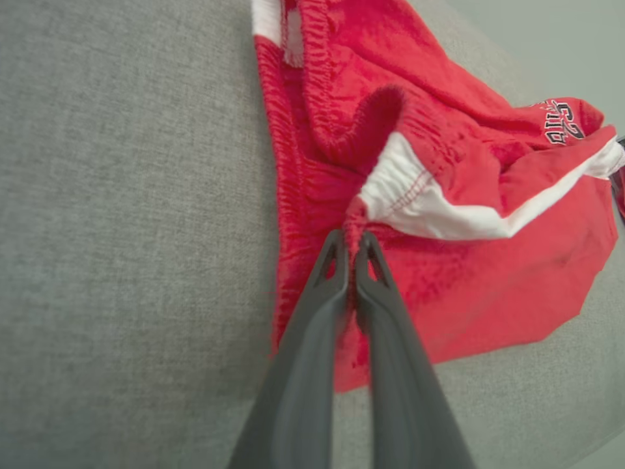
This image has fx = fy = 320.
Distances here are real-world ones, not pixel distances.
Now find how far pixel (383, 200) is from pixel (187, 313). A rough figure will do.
My estimate is 7 centimetres.

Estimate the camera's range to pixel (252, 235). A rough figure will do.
It's 12 centimetres away.

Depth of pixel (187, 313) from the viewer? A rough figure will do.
10 centimetres from the camera.

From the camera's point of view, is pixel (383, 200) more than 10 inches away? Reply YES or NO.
NO.

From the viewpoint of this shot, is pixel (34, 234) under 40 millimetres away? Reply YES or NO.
NO.

